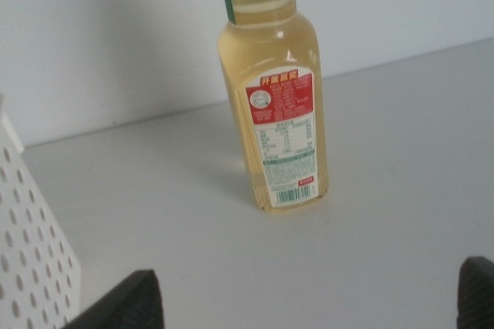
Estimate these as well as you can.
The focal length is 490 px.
Would a rightward swipe starting at the yellow bottle at (276, 122), as seen by the camera, head toward the dustbin at (2, 229)? Answer: no
If I tell you to grab whichever is farther left in the image, which do you take, the yellow bottle at (276, 122) or the dustbin at (2, 229)? Answer: the dustbin
If the items were listed from top to bottom as they appear in the image, would the dustbin at (2, 229) come before the yellow bottle at (276, 122)? Answer: no
